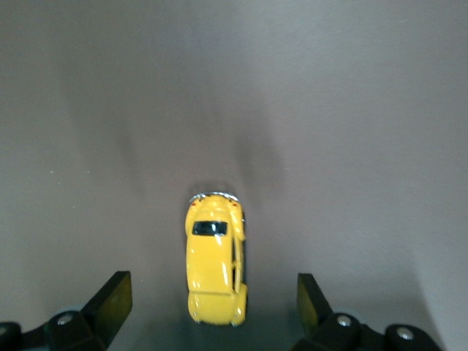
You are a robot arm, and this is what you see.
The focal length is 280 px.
The breadth of the car is about 1.6 inches.
